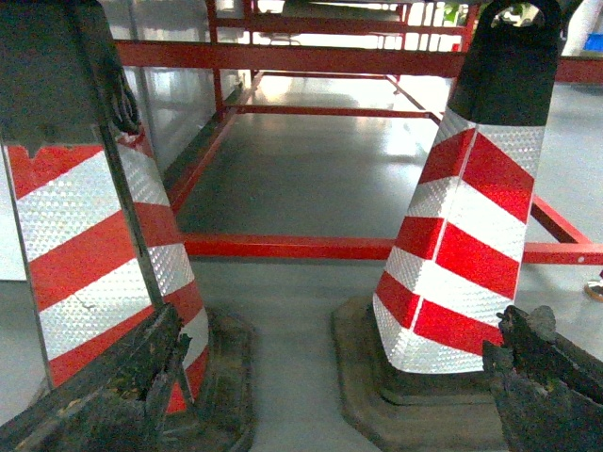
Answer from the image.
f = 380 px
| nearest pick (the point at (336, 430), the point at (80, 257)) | The point at (80, 257). |
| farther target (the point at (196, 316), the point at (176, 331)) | The point at (196, 316). |
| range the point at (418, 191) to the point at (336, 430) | 42cm. |
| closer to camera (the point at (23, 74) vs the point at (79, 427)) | The point at (79, 427). |
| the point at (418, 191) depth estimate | 60cm. |
